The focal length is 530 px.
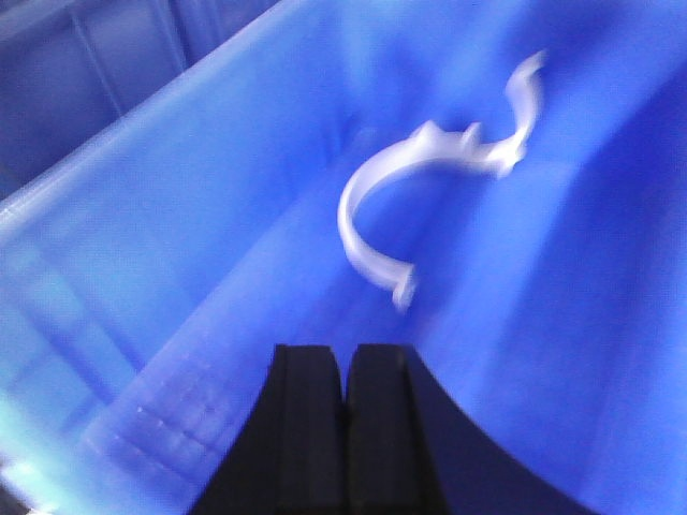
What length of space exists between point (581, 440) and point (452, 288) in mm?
131

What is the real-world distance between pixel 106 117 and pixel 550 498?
0.573m

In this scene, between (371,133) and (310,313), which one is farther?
(371,133)

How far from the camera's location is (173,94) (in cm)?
32.3

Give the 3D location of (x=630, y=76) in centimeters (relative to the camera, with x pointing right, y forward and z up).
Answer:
(21.4, 39.6, 12.2)

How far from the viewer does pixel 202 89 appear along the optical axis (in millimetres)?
337

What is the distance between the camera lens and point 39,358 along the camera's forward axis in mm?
282

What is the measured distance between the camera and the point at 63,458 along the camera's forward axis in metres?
0.240

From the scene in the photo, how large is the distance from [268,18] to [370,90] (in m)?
0.146

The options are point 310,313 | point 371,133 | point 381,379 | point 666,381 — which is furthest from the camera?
point 371,133

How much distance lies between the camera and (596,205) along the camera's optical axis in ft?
1.430

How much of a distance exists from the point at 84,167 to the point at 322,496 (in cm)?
26.1

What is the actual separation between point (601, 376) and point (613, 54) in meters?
0.234

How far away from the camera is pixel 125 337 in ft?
1.149

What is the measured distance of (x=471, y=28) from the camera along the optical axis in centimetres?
43.1

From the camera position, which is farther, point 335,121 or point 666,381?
point 335,121

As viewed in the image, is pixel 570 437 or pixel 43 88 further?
pixel 43 88

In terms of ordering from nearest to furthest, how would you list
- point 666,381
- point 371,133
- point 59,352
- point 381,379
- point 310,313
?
point 381,379 → point 666,381 → point 59,352 → point 310,313 → point 371,133

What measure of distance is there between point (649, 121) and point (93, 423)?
0.452 metres

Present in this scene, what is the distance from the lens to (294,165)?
1.529 feet

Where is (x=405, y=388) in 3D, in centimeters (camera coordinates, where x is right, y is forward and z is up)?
(1.2, 9.7, -2.7)

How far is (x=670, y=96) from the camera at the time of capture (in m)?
0.389

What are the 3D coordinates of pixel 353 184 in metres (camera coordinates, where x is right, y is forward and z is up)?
(0.011, 0.491, 0.053)
